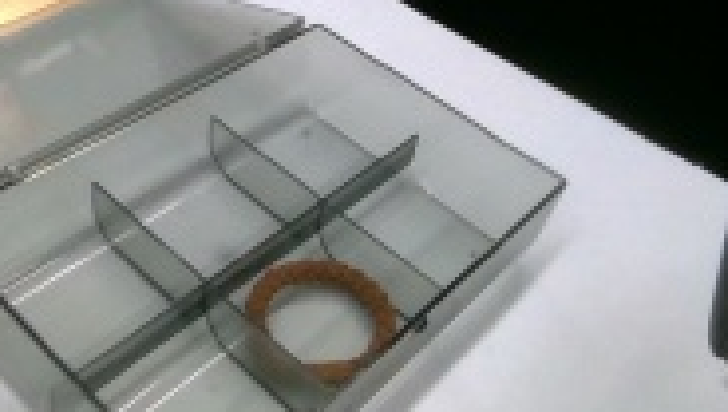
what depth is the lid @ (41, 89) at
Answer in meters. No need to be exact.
0.31 meters
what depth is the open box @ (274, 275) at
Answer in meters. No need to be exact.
0.30 meters
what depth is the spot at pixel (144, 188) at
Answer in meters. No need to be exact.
0.32 meters
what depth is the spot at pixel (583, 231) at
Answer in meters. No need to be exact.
0.37 meters
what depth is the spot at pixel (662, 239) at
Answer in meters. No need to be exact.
0.37 meters
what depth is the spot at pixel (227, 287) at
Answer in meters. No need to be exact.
0.29 meters
